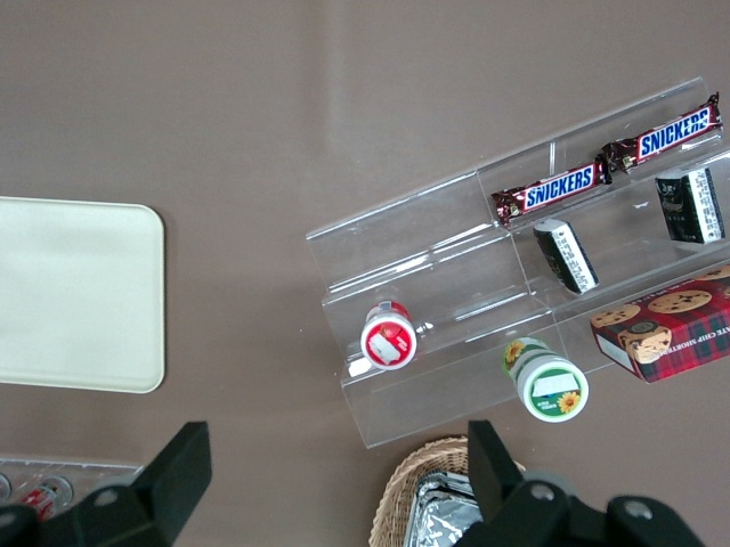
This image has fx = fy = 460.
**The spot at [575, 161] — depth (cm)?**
About 54.8 centimetres.

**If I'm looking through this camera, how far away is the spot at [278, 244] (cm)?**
About 58.3 centimetres.

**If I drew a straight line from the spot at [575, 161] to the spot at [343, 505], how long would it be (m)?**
About 0.545 metres.

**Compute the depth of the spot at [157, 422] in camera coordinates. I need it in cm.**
About 62.9 centimetres.

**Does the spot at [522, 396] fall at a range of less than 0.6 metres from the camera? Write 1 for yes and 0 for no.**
1

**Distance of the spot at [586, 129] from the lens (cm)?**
About 54.3 centimetres.

